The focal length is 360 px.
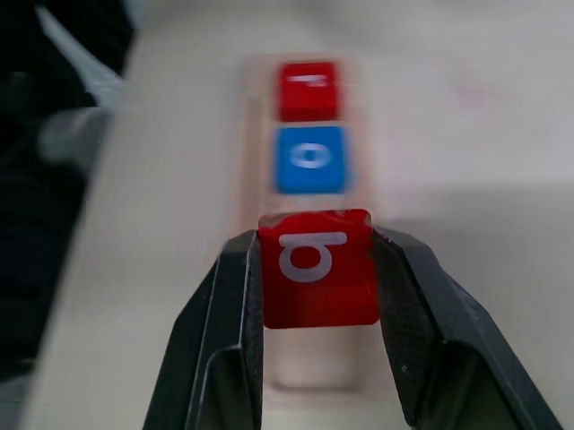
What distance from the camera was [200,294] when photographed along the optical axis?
0.224 feet

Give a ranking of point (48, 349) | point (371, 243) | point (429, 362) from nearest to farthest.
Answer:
point (429, 362), point (371, 243), point (48, 349)

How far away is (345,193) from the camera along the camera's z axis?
0.156 m

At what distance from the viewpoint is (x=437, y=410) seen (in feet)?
0.210

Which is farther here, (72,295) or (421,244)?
(72,295)

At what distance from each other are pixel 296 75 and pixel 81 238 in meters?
0.130

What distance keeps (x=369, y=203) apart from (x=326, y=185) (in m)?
0.021

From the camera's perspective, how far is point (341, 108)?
0.174 m

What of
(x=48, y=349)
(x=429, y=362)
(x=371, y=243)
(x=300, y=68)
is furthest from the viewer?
(x=300, y=68)

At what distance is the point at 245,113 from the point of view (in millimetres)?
178

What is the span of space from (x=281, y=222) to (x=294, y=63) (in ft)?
0.416

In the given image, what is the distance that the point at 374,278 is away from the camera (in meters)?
0.096

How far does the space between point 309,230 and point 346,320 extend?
2.9cm

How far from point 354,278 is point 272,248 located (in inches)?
0.95

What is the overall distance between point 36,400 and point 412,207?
0.167 m

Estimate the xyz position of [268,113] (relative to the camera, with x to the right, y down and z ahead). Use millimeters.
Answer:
(-7, -51, 176)

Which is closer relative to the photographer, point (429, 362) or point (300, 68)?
point (429, 362)

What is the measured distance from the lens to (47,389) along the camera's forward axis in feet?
0.435

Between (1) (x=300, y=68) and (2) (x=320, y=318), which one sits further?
(1) (x=300, y=68)

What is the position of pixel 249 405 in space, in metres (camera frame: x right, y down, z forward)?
(-0.006, 0.035, 0.065)

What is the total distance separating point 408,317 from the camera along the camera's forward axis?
69 mm

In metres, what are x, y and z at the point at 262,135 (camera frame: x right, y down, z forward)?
(-0.010, -0.038, 0.171)

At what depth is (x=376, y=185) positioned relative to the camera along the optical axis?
160 mm
